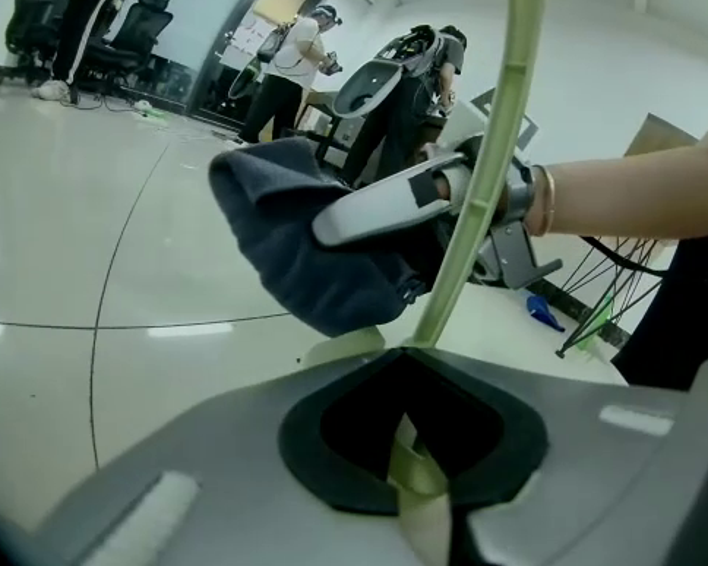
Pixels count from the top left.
| further back: the spot at pixel (577, 149) or the spot at pixel (483, 65) | spot at pixel (483, 65) |
| the spot at pixel (347, 142) depth estimate (millimetres) | 1990 |
| range to the spot at pixel (300, 114) (millimetres) | 2222 |
| deeper object, the spot at pixel (224, 138) vs the spot at pixel (580, 280) | spot at pixel (224, 138) |
| the spot at pixel (414, 104) range from camera (millimetres) | 1049 |
| distance the spot at pixel (347, 142) to the spot at pixel (577, 149) (millimetres) | 2029 |
